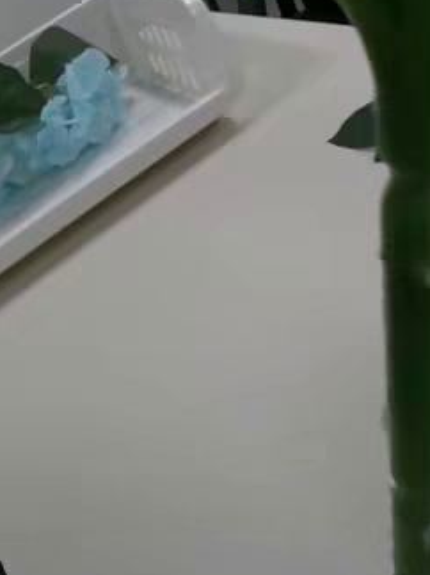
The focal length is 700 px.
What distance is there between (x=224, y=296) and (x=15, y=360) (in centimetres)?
17.4

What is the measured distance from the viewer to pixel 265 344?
1.415 feet

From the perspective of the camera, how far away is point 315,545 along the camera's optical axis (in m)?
0.324

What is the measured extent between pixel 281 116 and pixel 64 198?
0.208m

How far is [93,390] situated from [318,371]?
160 millimetres

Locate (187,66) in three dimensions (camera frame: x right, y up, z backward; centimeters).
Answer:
(-2.8, 22.4, -69.9)

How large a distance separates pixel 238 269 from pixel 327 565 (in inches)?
9.01

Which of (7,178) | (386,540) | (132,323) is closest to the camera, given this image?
(386,540)

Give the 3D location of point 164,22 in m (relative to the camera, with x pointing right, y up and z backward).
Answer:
(-0.051, 0.267, -0.691)

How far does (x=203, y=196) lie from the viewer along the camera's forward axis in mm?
591

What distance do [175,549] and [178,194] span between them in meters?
0.330

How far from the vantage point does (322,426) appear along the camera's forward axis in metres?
0.368

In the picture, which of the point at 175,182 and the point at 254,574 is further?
the point at 175,182

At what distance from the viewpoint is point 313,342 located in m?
0.413

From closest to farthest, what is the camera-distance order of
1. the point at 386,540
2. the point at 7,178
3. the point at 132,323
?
the point at 386,540, the point at 132,323, the point at 7,178

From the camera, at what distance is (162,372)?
1.494ft

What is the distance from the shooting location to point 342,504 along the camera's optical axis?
13.05 inches

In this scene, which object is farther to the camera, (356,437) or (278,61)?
(278,61)

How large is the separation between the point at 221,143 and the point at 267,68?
13.3 centimetres

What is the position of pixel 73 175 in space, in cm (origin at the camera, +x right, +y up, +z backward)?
(-14.2, 11.4, -71.2)

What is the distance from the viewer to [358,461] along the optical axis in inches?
13.53

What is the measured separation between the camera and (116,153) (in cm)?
70.7

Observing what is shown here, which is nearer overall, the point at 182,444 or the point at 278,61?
the point at 182,444
